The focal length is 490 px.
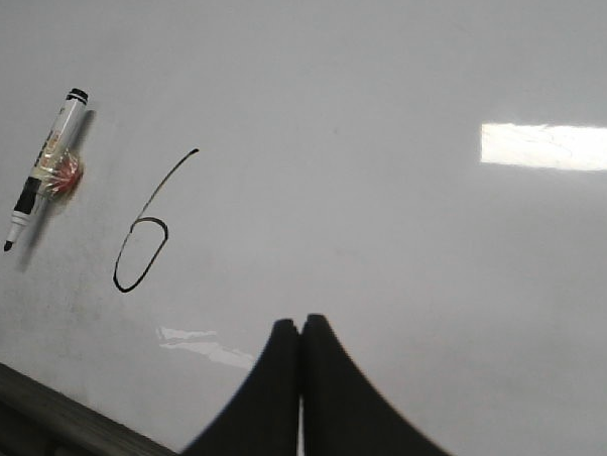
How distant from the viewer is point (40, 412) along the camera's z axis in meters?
0.330

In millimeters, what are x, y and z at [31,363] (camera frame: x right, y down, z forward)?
(-194, 97, 357)

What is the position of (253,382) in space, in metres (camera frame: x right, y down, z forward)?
(-0.009, 0.026, 0.085)

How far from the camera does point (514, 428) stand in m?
0.216

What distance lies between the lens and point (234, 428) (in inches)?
2.83

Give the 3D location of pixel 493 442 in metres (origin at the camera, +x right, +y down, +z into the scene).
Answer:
(0.082, 0.093, 0.218)

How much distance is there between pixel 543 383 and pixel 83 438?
0.264 m

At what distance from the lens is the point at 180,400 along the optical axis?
294mm

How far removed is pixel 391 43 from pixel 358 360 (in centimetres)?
19.3

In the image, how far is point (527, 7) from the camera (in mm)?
277

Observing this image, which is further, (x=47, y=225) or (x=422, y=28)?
(x=47, y=225)

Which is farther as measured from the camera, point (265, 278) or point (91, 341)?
point (91, 341)

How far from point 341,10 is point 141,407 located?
287 millimetres

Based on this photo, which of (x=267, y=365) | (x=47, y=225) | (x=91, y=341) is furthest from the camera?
(x=47, y=225)

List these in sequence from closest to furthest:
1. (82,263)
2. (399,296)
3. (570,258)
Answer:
(570,258) → (399,296) → (82,263)

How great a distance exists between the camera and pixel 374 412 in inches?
2.97

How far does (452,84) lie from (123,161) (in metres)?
0.248

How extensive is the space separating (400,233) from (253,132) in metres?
0.131

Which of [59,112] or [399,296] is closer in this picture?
[399,296]

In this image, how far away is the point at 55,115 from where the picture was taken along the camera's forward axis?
17.21 inches

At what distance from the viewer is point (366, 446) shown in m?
0.066

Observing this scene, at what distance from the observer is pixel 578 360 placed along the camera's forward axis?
0.214m

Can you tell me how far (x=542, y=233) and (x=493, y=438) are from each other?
0.096 meters
